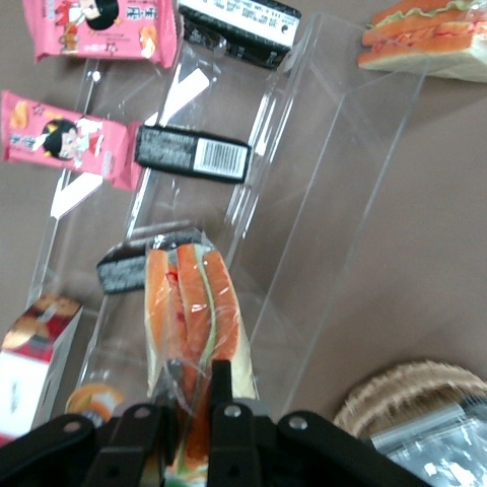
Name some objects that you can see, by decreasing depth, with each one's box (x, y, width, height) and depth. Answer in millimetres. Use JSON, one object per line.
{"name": "clear plastic package", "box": [230, 14, 198, 404], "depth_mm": 394}
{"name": "clear plastic container", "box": [31, 14, 394, 404], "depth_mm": 389}
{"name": "orange round snack", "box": [66, 382, 57, 44], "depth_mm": 320}
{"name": "pink snack packet", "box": [0, 91, 142, 100], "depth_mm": 318}
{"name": "pink snack packet", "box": [22, 0, 156, 68], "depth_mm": 304}
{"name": "black snack packet", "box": [179, 0, 122, 69], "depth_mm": 238}

